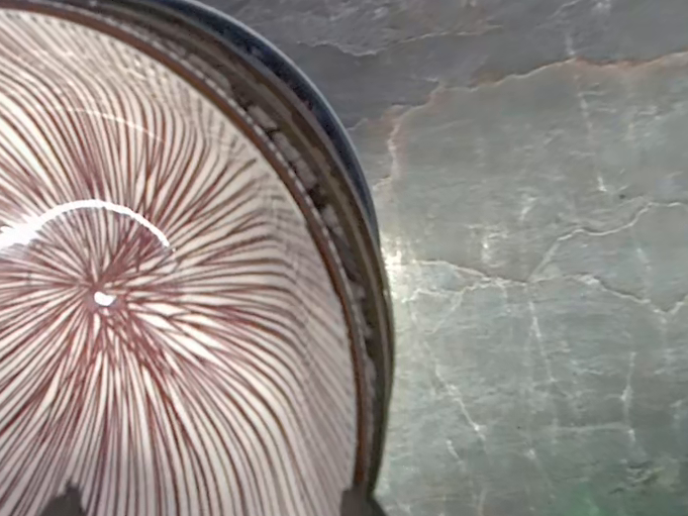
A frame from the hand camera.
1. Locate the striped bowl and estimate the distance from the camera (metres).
(15, 297), 0.140 metres
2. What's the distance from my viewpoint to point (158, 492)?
0.138 metres
